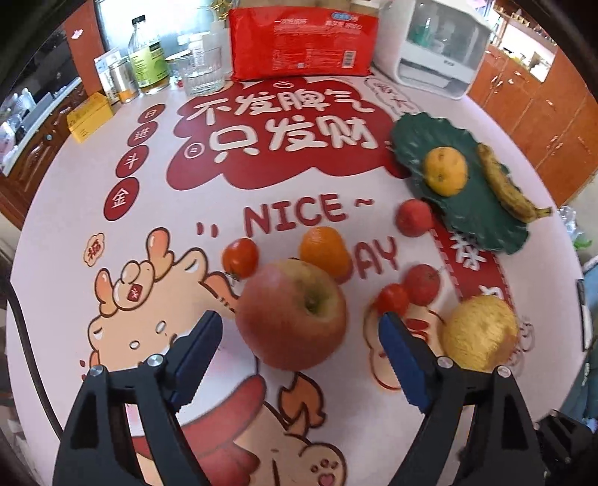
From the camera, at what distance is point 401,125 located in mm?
242

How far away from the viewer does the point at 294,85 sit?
12.50 inches

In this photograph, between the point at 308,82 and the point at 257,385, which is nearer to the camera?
the point at 257,385

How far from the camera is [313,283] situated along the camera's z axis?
11.9 centimetres

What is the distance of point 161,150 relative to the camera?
0.24 meters

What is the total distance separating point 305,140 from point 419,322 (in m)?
0.23

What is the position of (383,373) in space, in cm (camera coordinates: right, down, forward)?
(6.5, 9.0, 14.8)

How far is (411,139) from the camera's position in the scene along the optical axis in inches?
9.48

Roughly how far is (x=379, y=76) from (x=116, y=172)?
0.54 metres

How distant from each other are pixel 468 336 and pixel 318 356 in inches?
4.24

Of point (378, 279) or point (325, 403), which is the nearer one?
point (325, 403)

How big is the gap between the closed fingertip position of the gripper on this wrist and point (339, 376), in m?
0.06

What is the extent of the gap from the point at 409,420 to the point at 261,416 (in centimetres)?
11.6

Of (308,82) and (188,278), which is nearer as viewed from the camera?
(188,278)

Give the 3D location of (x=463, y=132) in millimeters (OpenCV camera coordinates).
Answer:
(272, -198, 264)

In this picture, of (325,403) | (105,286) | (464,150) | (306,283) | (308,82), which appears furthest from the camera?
(308,82)

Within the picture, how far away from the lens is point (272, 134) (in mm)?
249

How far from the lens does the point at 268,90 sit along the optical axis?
30.6 centimetres

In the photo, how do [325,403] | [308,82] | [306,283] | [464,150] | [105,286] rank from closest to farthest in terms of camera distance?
[306,283] < [325,403] < [105,286] < [464,150] < [308,82]

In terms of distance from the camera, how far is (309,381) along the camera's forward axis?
0.473 ft

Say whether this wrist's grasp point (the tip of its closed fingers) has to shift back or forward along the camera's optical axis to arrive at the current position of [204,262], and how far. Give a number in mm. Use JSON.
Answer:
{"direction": "forward", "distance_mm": 47}

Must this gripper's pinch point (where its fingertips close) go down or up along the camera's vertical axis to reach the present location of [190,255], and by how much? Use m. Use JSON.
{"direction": "up", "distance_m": 0.033}

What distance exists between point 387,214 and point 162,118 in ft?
1.16

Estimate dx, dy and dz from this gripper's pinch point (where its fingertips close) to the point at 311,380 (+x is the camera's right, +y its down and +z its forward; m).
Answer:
(0.010, 0.055, 0.014)

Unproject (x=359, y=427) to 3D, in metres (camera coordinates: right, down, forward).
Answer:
(0.046, 0.129, 0.129)

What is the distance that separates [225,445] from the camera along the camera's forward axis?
118 millimetres

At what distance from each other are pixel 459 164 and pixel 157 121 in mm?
413
